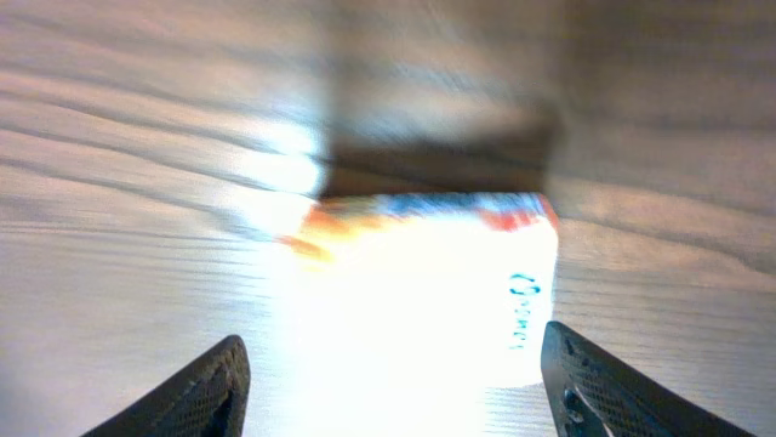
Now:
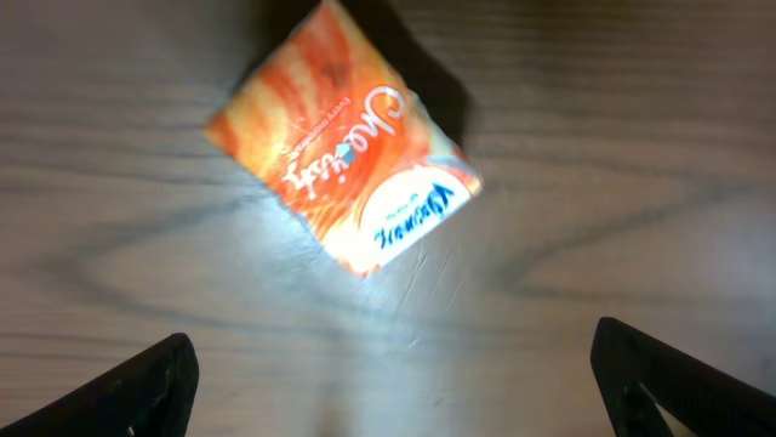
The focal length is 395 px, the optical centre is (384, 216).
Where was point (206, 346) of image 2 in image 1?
out of view
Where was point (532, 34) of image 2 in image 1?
out of view
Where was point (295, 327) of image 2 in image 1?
out of view
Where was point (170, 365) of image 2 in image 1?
on the gripper
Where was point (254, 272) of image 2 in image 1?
out of view
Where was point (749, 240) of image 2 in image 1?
out of view
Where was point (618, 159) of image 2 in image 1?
out of view
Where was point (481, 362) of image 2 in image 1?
out of view
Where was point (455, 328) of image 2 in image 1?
out of view
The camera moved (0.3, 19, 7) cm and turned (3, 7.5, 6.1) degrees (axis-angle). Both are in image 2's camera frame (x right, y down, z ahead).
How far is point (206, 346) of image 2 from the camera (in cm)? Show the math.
In image 1: out of view, so can't triangulate
Depth ~ 19.4 cm
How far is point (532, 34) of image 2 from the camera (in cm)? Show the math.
In image 1: out of view, so can't triangulate
Depth ~ 13.2 cm
